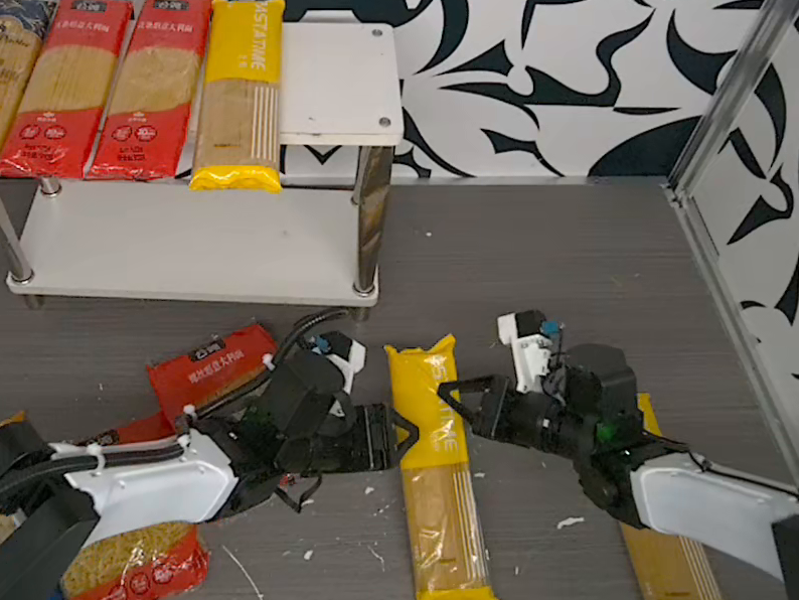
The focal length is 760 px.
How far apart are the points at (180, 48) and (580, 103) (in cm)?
65.4
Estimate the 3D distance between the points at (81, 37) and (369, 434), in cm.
54.9
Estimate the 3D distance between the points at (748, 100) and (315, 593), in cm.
93.2
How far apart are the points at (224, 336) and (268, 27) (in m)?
0.401
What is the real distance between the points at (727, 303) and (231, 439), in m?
0.863
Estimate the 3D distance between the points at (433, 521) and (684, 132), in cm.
77.9
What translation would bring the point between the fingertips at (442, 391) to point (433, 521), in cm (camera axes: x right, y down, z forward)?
-1.9, 13.9, -4.4
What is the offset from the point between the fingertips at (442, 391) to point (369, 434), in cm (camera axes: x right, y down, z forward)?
-9.9, 2.1, -13.2
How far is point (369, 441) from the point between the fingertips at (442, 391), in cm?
16.9
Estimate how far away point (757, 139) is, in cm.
109.8
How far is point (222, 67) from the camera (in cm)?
84.7
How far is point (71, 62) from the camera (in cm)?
83.5
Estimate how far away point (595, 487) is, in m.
0.692
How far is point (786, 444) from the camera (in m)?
1.002
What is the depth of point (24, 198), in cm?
112.3
